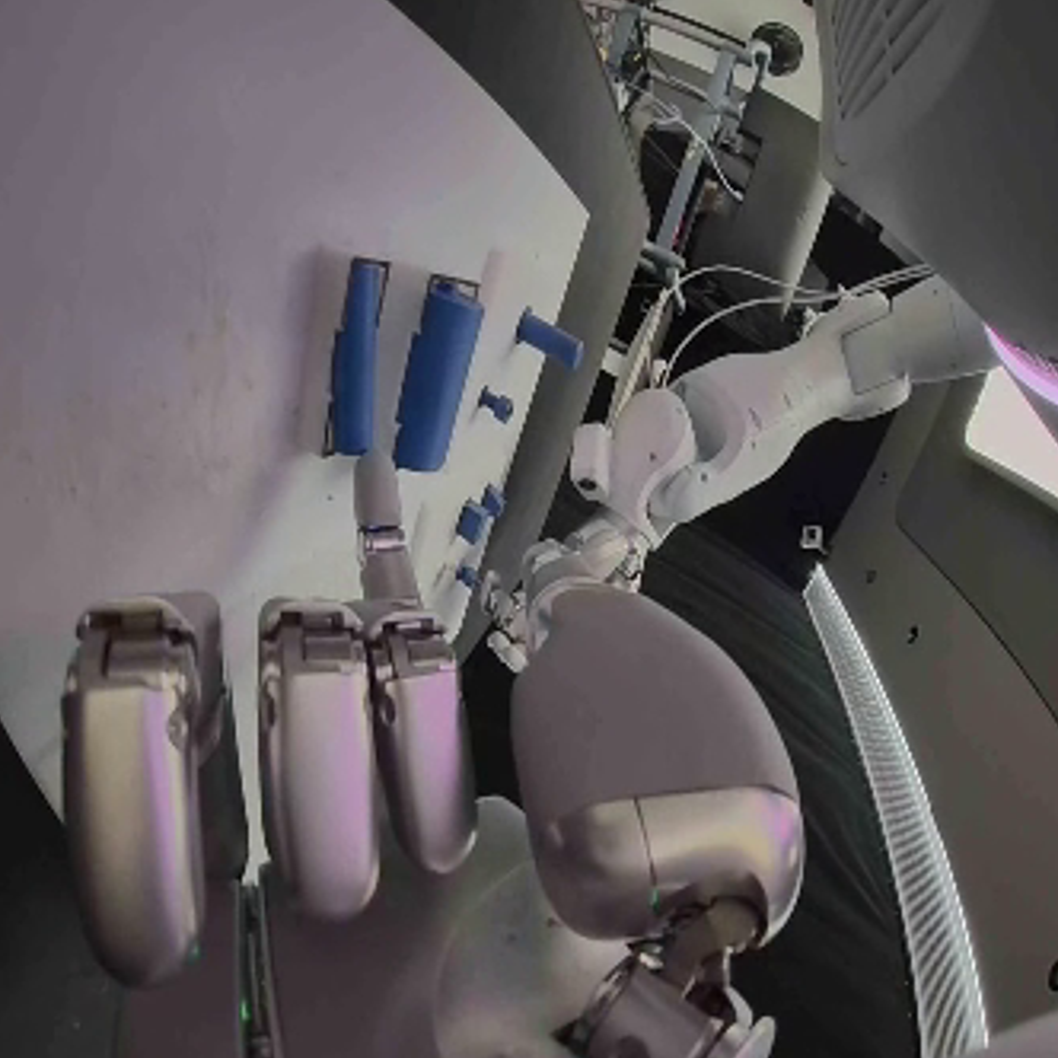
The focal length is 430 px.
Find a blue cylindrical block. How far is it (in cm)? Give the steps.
Location: (441, 348)
Edges: (405, 369), (464, 385)
Span in pixels = √((464 - 405)² + (385 - 369)²) = 61 px
Real span ≈ 2.3 cm
Depth = focal length × real span / span in pixels = 430 × 2.3 / 61 = 16.2 cm
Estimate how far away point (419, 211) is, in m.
0.142
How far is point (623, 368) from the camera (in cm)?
138.9
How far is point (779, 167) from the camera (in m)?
0.945
